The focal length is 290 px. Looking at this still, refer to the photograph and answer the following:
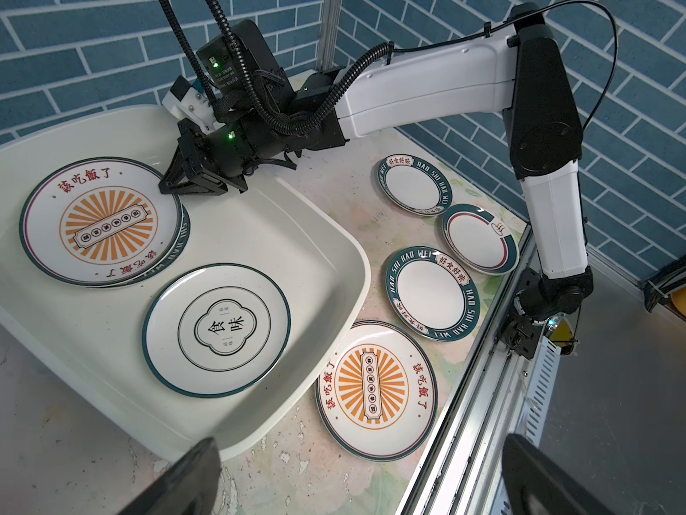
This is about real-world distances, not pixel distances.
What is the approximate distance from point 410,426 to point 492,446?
13.6 centimetres

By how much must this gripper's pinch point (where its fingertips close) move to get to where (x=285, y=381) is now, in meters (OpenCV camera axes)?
(-0.079, 0.095, 0.285)

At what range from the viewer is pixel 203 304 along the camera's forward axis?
1.352ft

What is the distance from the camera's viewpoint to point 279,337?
408 millimetres

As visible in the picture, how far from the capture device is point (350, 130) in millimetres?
340

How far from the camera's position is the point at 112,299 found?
39.4 centimetres

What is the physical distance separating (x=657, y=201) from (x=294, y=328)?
0.773m

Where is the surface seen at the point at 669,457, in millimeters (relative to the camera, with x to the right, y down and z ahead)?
(573, 324, 446)

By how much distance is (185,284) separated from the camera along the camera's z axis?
42.0 cm

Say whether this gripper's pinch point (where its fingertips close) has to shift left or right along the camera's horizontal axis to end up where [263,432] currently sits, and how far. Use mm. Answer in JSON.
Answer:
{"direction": "left", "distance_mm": 78}

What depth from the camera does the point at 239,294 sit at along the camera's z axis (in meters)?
0.431

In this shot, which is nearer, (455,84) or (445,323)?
(455,84)

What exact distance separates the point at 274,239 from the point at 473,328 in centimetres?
37.0

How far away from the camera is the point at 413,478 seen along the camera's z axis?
0.361 m

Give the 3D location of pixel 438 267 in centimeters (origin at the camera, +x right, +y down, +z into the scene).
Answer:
(18.6, 2.0, 54.5)

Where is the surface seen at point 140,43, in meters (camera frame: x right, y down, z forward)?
(-0.335, -0.331, 0.531)

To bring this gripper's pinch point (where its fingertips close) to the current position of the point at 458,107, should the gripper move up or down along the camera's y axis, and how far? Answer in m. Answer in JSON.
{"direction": "up", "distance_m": 0.200}

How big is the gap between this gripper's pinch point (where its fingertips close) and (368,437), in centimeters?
32.5

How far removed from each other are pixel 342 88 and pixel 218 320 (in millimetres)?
313

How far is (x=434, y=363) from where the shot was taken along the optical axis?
1.478 feet

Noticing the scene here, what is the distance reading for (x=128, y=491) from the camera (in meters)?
0.300

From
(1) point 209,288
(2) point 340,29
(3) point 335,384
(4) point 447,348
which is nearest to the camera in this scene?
(3) point 335,384

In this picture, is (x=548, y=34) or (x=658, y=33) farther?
(x=658, y=33)

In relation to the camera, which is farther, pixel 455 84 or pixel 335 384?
pixel 335 384

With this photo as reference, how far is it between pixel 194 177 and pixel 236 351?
0.214m

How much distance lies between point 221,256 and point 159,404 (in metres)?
0.203

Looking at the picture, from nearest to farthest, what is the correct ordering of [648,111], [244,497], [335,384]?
[244,497], [335,384], [648,111]
